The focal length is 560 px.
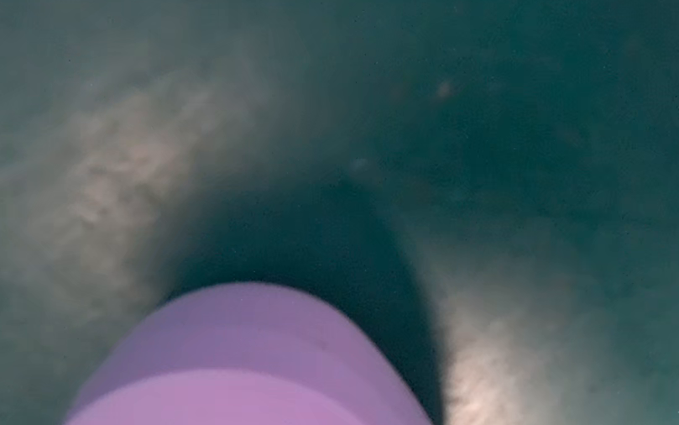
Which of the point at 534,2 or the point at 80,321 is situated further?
the point at 80,321

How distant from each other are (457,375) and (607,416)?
0.099 feet

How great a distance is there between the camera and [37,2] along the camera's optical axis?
7.7cm

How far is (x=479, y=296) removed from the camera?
3.38 inches

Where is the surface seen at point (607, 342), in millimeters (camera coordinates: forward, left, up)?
(87, -45, -21)

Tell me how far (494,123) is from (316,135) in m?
0.02

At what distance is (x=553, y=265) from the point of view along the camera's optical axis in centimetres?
8.3

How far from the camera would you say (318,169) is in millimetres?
81

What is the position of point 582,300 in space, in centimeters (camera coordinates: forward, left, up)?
(8.5, -3.9, -1.3)

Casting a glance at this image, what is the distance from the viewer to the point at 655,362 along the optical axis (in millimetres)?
88

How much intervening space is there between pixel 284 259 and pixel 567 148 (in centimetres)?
4.3

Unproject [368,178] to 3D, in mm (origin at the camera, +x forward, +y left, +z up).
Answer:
(81, -5, 4)

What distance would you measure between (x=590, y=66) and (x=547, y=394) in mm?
52

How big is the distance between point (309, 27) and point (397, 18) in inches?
0.42

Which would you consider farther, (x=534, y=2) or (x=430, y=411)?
(x=430, y=411)

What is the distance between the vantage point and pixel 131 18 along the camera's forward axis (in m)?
0.08

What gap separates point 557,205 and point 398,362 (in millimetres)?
35

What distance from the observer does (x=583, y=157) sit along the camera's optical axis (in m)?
0.08

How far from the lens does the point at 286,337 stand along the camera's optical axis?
67mm

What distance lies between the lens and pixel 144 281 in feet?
0.29
